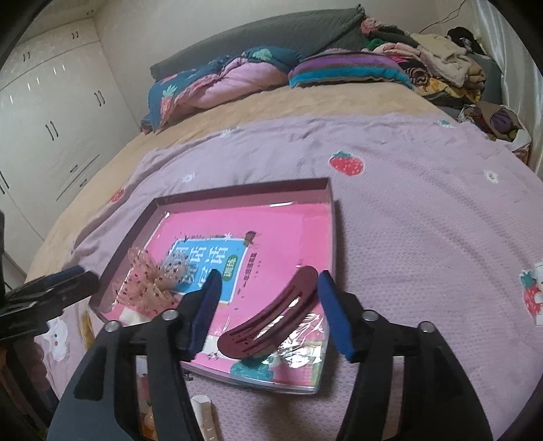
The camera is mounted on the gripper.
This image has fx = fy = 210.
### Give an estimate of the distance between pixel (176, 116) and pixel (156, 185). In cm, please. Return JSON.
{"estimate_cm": 92.9}

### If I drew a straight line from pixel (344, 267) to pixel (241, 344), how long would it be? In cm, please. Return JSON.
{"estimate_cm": 12.1}

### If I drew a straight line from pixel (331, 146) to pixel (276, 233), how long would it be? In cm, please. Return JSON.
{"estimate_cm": 21.6}

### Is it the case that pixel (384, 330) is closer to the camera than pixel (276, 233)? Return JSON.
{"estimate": true}

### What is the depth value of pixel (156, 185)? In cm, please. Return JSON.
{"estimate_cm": 43.9}

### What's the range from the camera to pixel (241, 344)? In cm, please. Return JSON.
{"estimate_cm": 15.7}

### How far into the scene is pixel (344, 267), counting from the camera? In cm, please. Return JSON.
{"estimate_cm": 19.1}

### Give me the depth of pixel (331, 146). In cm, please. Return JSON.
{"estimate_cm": 35.8}

